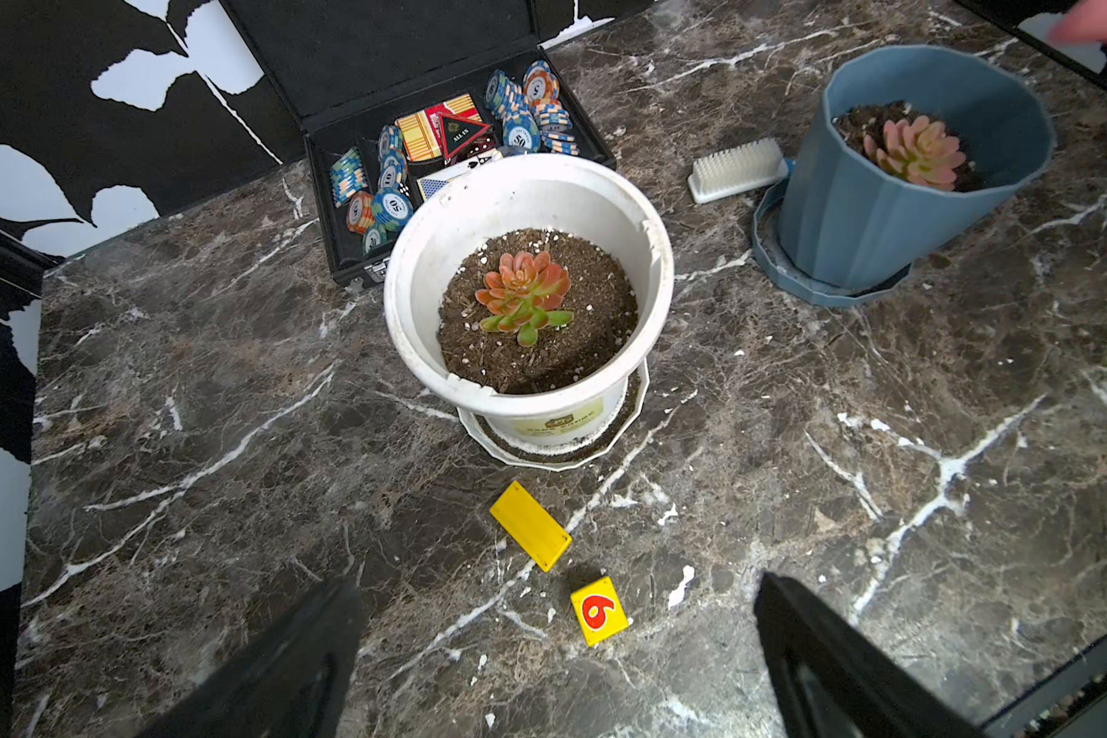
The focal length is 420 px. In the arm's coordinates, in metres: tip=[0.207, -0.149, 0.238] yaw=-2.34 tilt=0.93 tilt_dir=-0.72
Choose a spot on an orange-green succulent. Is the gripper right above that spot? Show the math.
Orange-green succulent: at (525, 298)
Where the gripper would land: (580, 583)
Error right in the image ≈ -0.027 m
Error up in the image ≈ 0.150 m
Image right, in the arm's axes = (cos(yaw), sin(yaw)) = (cos(-2.34), sin(-2.34)) = (-0.696, -0.718)
Image up, in the arm's axes = (-sin(yaw), cos(yaw)) = (0.718, -0.696)
Move = error right × image right + error up × image up = -0.027 × (-0.696, -0.718) + 0.150 × (0.718, -0.696) = (0.126, -0.085) m
New position = tip + move = (0.207, -0.149) + (0.126, -0.085) = (0.333, -0.234) m
Distance to move = √(0.126² + (-0.085)²) = 0.152 m
Lined up (within 0.02 m)? 0.152 ≥ 0.02, so no
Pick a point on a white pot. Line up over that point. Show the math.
White pot: at (423, 270)
Where the gripper would land: (580, 583)
Error right in the image ≈ -0.090 m
Error up in the image ≈ 0.166 m
Image right, in the arm's axes = (cos(yaw), sin(yaw)) = (cos(-2.34), sin(-2.34)) = (-0.696, -0.718)
Image up, in the arm's axes = (-sin(yaw), cos(yaw)) = (0.718, -0.696)
Move = error right × image right + error up × image up = -0.090 × (-0.696, -0.718) + 0.166 × (0.718, -0.696) = (0.182, -0.051) m
New position = tip + move = (0.207, -0.149) + (0.182, -0.051) = (0.389, -0.200) m
Distance to move = √(0.182² + (-0.051)²) = 0.189 m
Lined up before the move (within 0.02 m)? 0.189 ≥ 0.02, so no
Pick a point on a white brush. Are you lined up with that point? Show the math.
White brush: at (738, 168)
Where the gripper would land: (580, 583)
Error right in the image ≈ 0.162 m
Error up in the image ≈ 0.329 m
Image right, in the arm's axes = (cos(yaw), sin(yaw)) = (cos(-2.34), sin(-2.34)) = (-0.696, -0.718)
Image up, in the arm's axes = (-sin(yaw), cos(yaw)) = (0.718, -0.696)
Move = error right × image right + error up × image up = 0.162 × (-0.696, -0.718) + 0.329 × (0.718, -0.696) = (0.123, -0.345) m
New position = tip + move = (0.207, -0.149) + (0.123, -0.345) = (0.330, -0.494) m
Distance to move = √(0.123² + (-0.345)²) = 0.366 m
Lined up (within 0.02 m)? 0.366 ≥ 0.02, so no
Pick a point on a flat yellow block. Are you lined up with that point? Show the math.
Flat yellow block: at (531, 526)
Where the gripper would land: (580, 583)
Error right in the image ≈ -0.035 m
Error up in the image ≈ 0.036 m
Image right, in the arm's axes = (cos(yaw), sin(yaw)) = (cos(-2.34), sin(-2.34)) = (-0.696, -0.718)
Image up, in the arm's axes = (-sin(yaw), cos(yaw)) = (0.718, -0.696)
Move = error right × image right + error up × image up = -0.035 × (-0.696, -0.718) + 0.036 × (0.718, -0.696) = (0.050, 0.000) m
New position = tip + move = (0.207, -0.149) + (0.050, 0.000) = (0.257, -0.149) m
Distance to move = √(0.050² + 0.000²) = 0.050 m
Lined up (within 0.02 m)? 0.050 ≥ 0.02, so no
